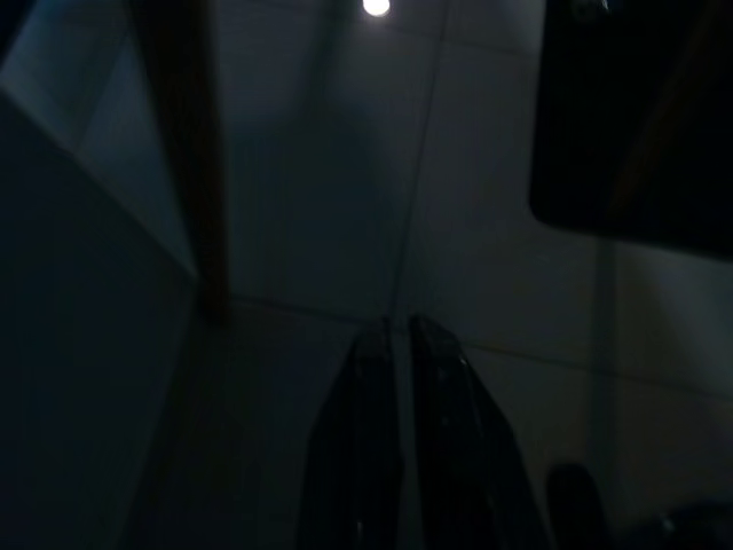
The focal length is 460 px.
Q: How far back from the lens is point <544, 45>, in cm? A rough figure will do.
A: ~93 cm
Q: So how far is point <544, 45> from point <487, 42>, in cm? A rough figure will do.
A: ~12 cm
Q: Please verify whether the lens is less than 200 cm from point <345, 48>.
A: Yes
Q: depth from camera for point <214, 245>
Answer in cm. A rough figure will do.
A: ~51 cm
Q: Find the depth of point <487, 42>. Answer in cm. A rough figure will do.
A: ~93 cm
Q: what is distance of point <204, 87> to the camera
Answer in cm. A rough figure will do.
A: ~33 cm
Q: I need to know which of point <176, 256> and point <289, 69> is farther from the camera.
A: Point <289, 69>
Q: Please estimate how far point <345, 48> lies from point <204, 87>. Answer in cm. A rough figure will do.
A: ~66 cm
